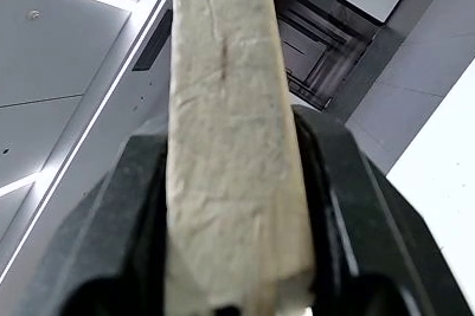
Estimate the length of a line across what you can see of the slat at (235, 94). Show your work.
True size ~ 2.1 cm
Edge pixels: (170, 93), (286, 95)
Size in the image = sqrt((286 - 170)**2 + (95 - 93)**2) = 116 px
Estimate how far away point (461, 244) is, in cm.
28.8
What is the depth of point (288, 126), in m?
0.064
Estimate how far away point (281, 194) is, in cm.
6.0
